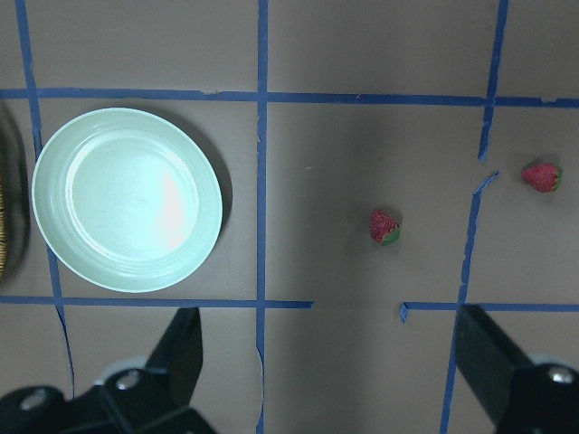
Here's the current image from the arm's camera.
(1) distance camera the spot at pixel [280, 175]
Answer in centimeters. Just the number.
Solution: 45.4
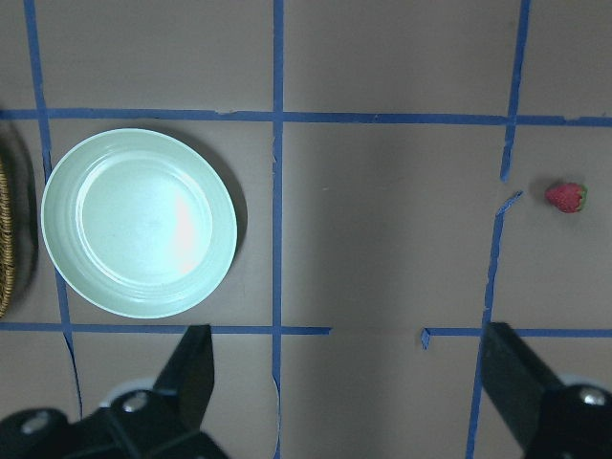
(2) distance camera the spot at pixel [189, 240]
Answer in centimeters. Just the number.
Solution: 47.2
